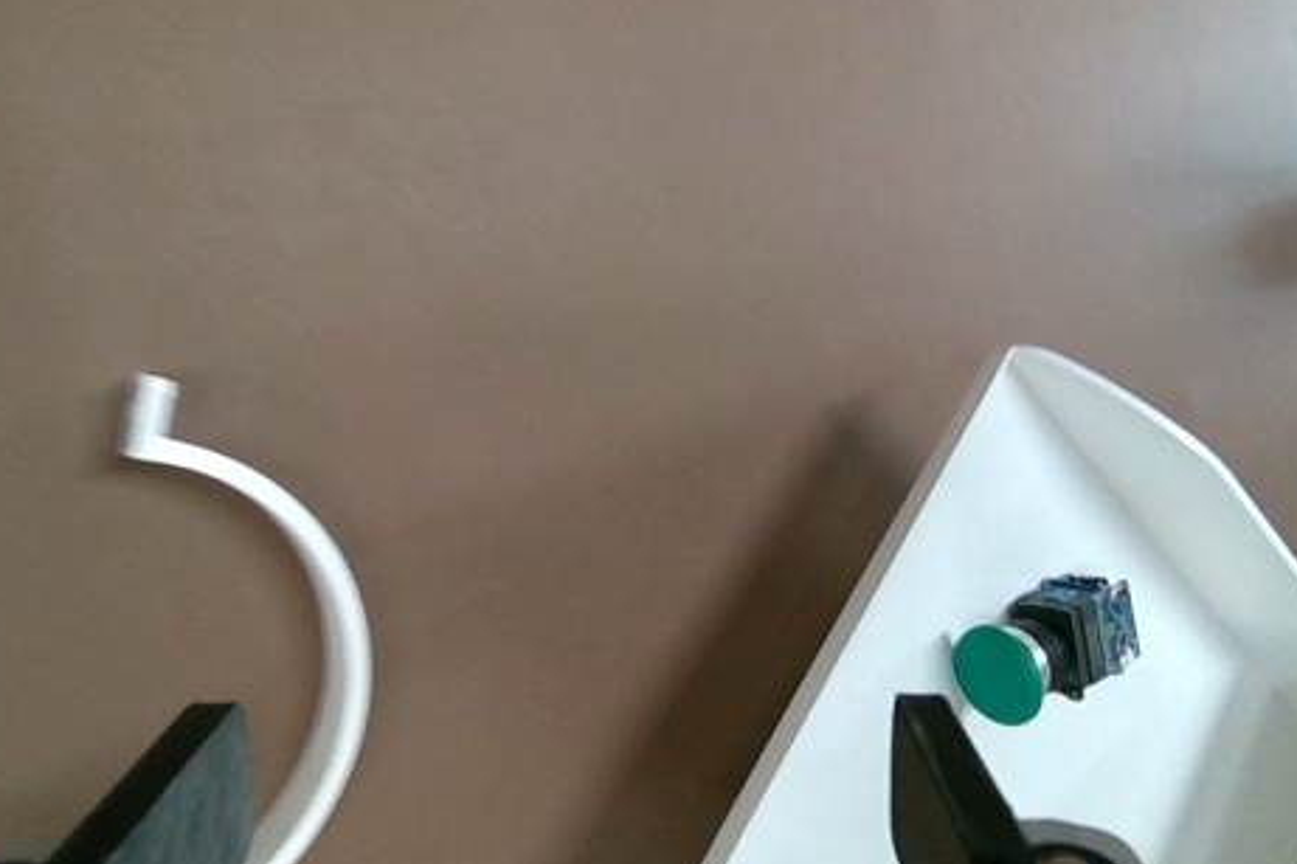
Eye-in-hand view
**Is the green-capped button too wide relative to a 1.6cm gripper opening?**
yes

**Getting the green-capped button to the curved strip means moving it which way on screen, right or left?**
left

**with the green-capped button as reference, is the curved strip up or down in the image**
down

